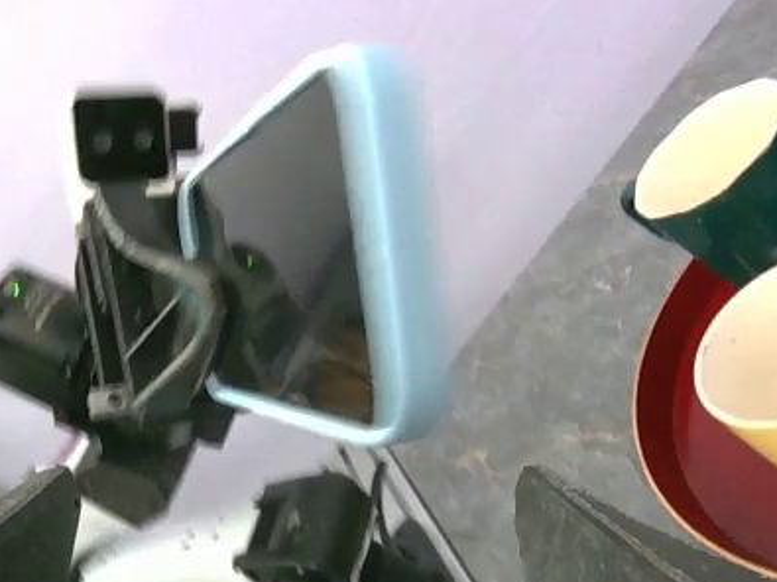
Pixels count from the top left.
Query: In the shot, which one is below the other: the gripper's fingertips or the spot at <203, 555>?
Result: In the shot, the spot at <203, 555> is below the gripper's fingertips.
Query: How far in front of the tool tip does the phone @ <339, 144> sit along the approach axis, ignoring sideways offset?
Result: About 3.9 cm along the axis.
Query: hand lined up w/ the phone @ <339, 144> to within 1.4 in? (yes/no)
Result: No
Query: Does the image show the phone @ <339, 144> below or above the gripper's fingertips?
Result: In the image, the phone @ <339, 144> is above the gripper's fingertips.
